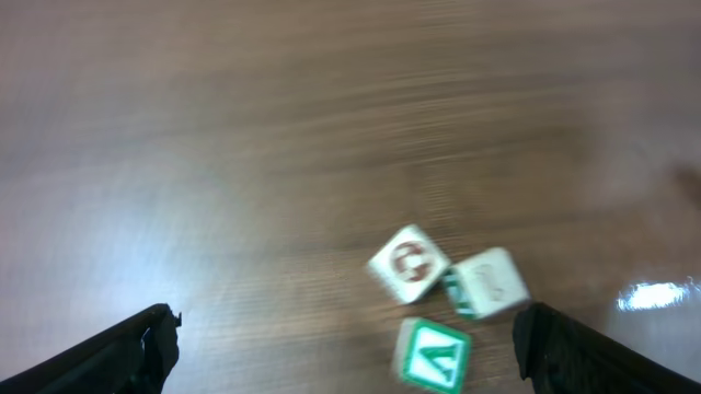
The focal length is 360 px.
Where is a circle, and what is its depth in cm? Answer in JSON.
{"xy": [410, 252], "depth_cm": 19.1}
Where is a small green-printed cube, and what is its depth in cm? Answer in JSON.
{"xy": [432, 355], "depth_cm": 17.6}
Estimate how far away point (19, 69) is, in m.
0.253
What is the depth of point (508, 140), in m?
0.248
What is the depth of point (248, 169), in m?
0.235
